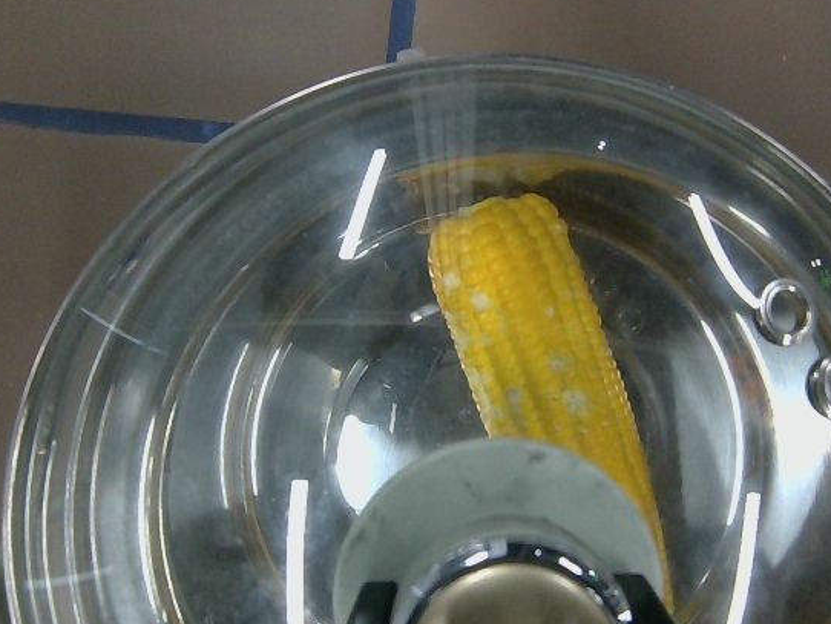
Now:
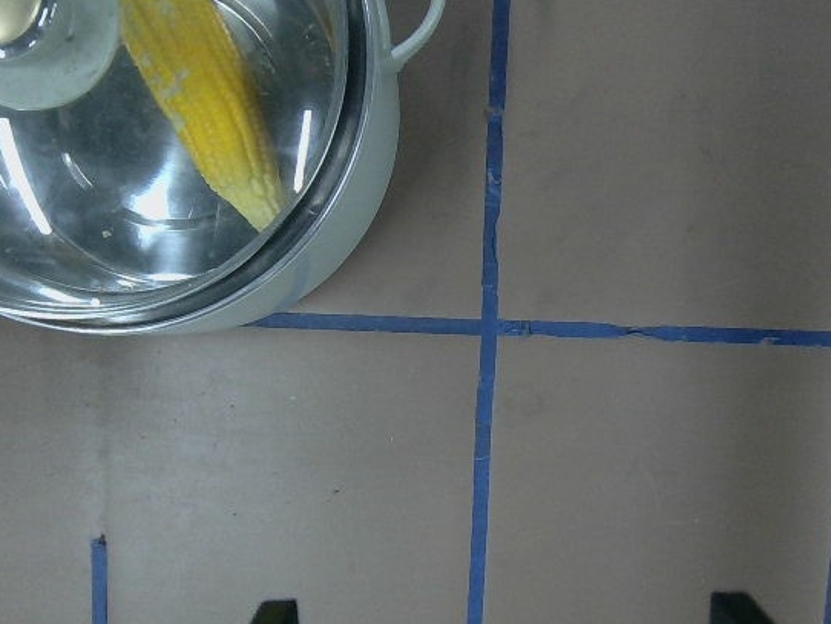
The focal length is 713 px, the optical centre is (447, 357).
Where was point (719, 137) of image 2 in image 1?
out of view
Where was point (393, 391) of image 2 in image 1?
out of view
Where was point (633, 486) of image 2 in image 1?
out of view
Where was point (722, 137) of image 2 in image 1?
out of view
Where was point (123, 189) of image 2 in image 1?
hidden
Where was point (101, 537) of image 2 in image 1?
out of view
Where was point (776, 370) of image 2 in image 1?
out of view
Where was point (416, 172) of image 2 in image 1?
hidden
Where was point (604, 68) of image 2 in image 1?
out of view
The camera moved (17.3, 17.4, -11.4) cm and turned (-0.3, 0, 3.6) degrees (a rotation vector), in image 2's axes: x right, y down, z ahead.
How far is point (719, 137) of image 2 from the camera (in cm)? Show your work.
In image 1: out of view, so can't triangulate
Estimated depth ≈ 43.7 cm
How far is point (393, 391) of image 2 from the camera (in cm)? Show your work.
In image 1: out of view, so can't triangulate
Estimated depth ≈ 45.1 cm
